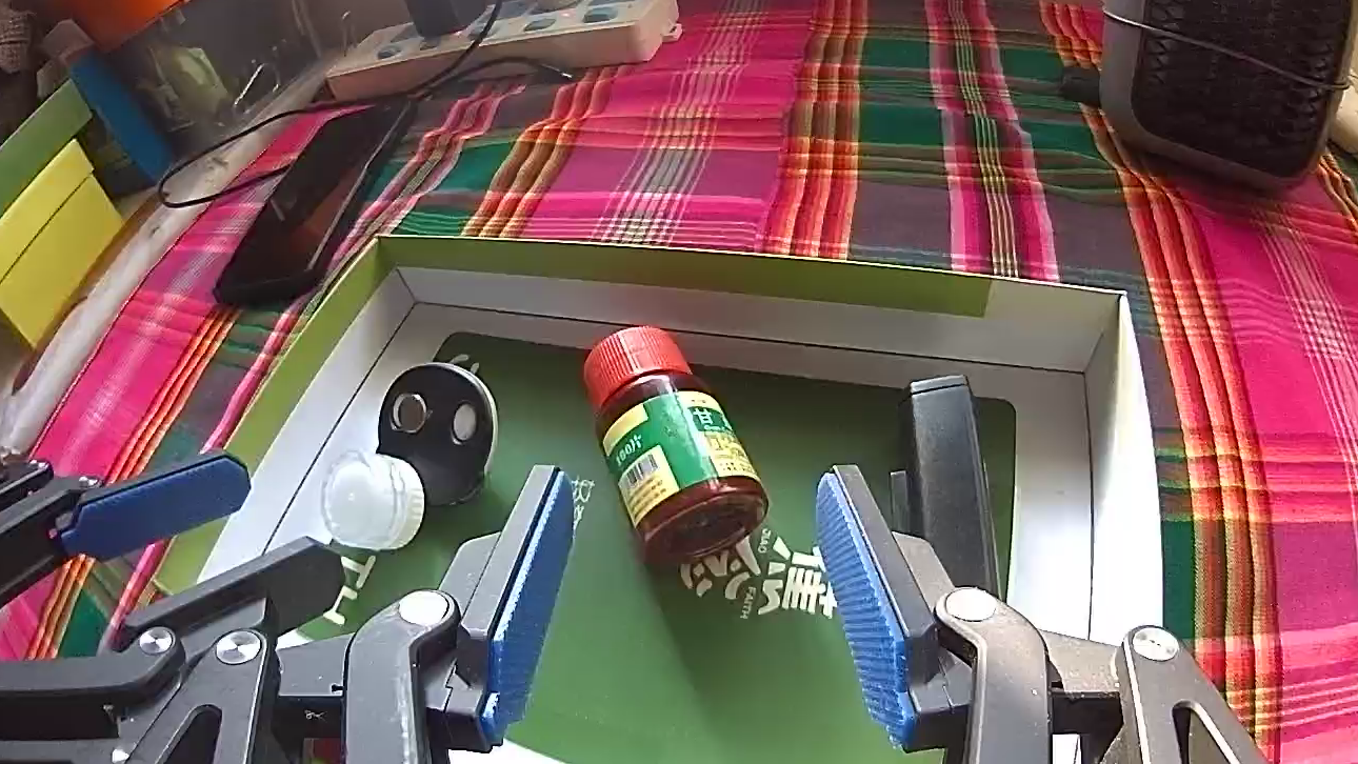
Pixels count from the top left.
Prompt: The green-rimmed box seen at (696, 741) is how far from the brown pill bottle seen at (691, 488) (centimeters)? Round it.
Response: Approx. 6 centimeters

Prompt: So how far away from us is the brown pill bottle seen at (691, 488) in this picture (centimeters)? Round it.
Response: Approx. 13 centimeters

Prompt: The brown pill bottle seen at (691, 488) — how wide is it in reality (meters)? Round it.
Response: Approx. 0.03 meters

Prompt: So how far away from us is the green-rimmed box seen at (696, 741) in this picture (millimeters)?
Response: Approx. 123 millimeters

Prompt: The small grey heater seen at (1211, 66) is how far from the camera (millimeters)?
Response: Approx. 179 millimeters

